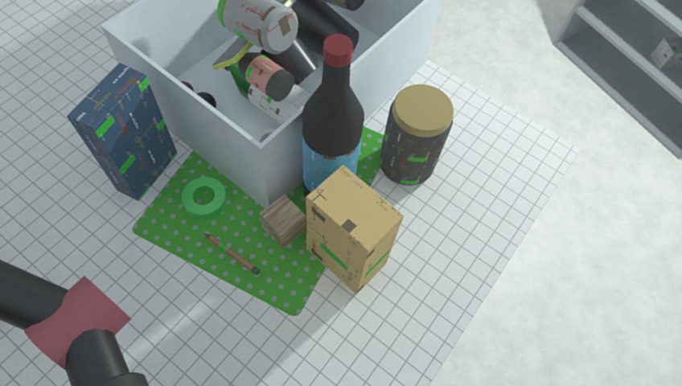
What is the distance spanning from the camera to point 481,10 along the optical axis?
200.0 cm

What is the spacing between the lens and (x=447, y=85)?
0.893m

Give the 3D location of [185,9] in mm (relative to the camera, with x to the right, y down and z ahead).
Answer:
(-241, -284, 784)

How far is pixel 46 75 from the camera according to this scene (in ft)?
2.800

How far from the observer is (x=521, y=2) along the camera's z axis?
2034mm

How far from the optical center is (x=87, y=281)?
459 mm

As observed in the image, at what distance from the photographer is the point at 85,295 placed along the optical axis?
0.450m

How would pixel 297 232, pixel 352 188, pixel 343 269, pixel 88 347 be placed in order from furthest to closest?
pixel 297 232 > pixel 343 269 > pixel 352 188 > pixel 88 347

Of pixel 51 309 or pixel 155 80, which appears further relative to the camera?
pixel 155 80

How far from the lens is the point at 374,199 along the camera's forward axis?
23.38 inches

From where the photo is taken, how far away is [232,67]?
32.38 inches

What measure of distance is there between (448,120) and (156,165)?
1.401 feet

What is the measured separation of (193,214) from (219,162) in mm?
86

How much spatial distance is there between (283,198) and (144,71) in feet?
0.846

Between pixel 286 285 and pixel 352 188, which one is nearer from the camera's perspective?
pixel 352 188

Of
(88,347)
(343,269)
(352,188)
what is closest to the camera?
(88,347)

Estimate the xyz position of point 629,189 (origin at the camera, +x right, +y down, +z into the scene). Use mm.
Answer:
(929, -12, 1632)

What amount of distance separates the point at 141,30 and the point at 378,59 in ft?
1.143

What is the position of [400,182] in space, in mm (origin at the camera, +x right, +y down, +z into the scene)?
(92, -15, 779)

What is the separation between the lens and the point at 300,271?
0.712m

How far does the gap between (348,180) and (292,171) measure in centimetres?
14.6

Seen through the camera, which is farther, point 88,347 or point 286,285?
point 286,285

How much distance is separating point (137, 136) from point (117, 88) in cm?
7.6
